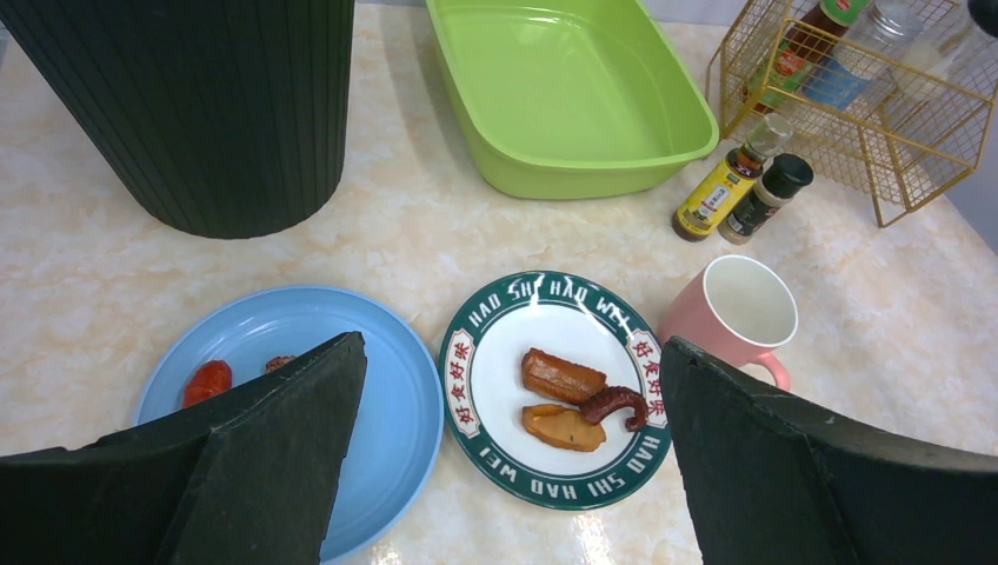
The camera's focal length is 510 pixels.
Prompt: Which is the far one, the blue plate at 281,320 or the yellow-labelled bottle at 729,181?
Response: the yellow-labelled bottle

Prompt: Before the grasp: does the yellow-labelled bottle at 729,181 fit within a 1.9 cm grip aperture?
Response: no

Prompt: what is distance of the black bin at 199,82 to the camera
(Unit: centimetres)
Response: approximately 28.8 cm

Prompt: What's the end-to-end length of the yellow-labelled bottle at 729,181? (Unit: centimetres)
Response: approximately 14.6 cm

